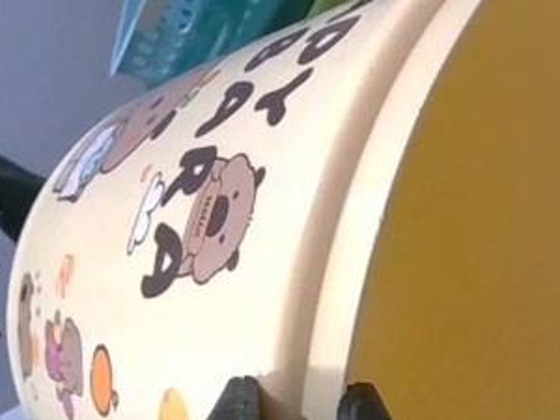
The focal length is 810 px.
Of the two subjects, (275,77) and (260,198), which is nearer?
(260,198)

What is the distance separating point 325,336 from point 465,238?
0.253 ft

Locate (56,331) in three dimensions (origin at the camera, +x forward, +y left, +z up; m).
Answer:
(0.221, 0.059, -0.033)

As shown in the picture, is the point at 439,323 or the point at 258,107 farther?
the point at 439,323

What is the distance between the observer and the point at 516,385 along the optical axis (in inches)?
8.01

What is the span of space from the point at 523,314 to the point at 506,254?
17 millimetres

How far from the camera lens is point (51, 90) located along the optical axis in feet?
2.761

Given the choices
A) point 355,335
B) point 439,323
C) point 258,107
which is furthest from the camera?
point 439,323

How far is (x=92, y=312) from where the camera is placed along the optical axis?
0.200 meters

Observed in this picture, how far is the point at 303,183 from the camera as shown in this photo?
0.138m

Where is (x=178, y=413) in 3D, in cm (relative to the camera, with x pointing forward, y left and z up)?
(15.7, 2.0, -4.0)

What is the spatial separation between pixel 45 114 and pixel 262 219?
74.1 cm

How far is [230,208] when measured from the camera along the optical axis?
157mm

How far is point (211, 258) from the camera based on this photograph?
6.17 inches

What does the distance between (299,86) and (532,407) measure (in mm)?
108

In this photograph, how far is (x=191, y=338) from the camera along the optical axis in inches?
6.15

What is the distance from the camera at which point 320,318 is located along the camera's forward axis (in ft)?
0.428

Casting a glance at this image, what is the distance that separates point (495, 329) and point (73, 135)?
714 mm

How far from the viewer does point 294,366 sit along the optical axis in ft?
0.425

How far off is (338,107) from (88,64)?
747 mm

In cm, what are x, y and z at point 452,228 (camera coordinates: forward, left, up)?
(19.2, -4.2, -0.5)

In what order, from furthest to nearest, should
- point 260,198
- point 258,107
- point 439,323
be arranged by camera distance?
point 439,323, point 258,107, point 260,198

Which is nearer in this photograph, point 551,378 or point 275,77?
point 275,77
